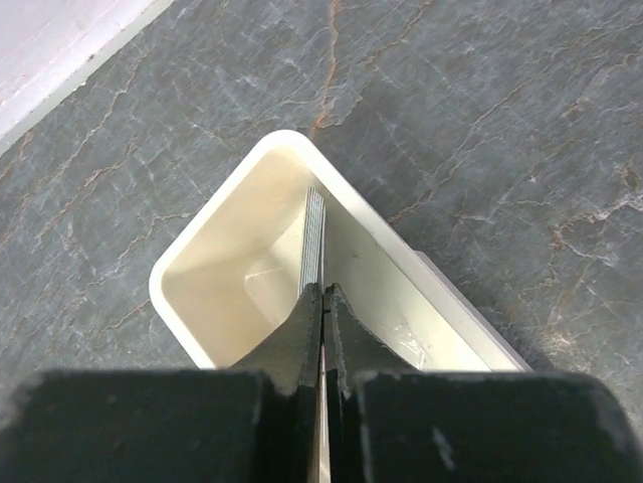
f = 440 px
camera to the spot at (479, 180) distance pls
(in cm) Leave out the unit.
20.0
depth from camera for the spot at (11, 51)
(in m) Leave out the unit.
0.284
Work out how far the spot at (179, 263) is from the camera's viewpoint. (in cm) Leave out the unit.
19.2
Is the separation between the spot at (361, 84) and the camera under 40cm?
yes
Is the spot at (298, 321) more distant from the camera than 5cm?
yes
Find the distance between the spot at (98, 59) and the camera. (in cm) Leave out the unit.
29.3
